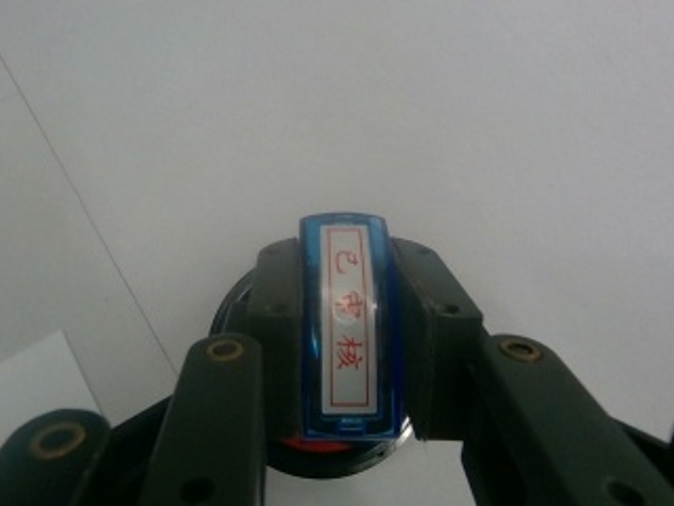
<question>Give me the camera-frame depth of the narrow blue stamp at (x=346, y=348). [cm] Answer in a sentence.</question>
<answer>In this image, the depth of the narrow blue stamp at (x=346, y=348) is roughly 8 cm.</answer>
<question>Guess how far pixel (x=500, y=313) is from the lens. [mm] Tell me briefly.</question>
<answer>From the lens, pixel (x=500, y=313) is about 166 mm away.</answer>
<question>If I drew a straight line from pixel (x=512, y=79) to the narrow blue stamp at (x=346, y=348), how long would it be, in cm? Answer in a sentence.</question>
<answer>The distance of pixel (x=512, y=79) from the narrow blue stamp at (x=346, y=348) is about 17 cm.</answer>
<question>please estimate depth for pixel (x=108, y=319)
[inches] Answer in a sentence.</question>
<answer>In this image, the depth of pixel (x=108, y=319) is roughly 6 in.</answer>
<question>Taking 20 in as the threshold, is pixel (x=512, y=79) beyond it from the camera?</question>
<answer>no</answer>
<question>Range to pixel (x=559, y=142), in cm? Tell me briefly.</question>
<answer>The distance from the camera to pixel (x=559, y=142) is 20 cm.</answer>
